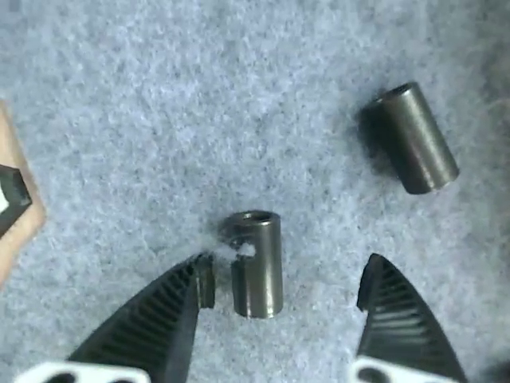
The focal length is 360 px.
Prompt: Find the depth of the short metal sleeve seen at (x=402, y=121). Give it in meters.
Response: 0.120m, roughly.

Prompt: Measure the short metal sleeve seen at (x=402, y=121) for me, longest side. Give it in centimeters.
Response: Roughly 3.7cm at its longest.

